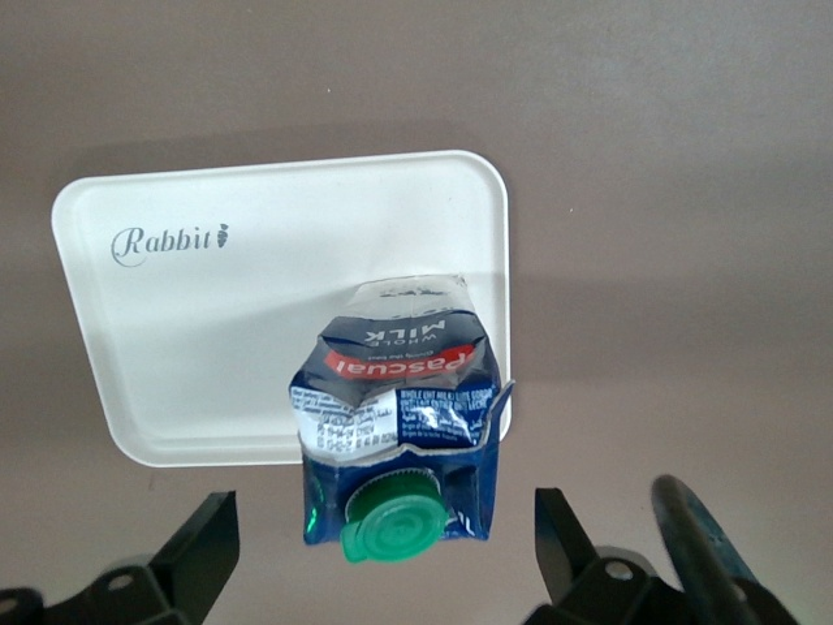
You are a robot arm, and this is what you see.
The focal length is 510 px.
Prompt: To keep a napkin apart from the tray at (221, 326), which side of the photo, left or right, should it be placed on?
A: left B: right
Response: B

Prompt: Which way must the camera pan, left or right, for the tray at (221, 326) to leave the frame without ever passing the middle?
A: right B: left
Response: A

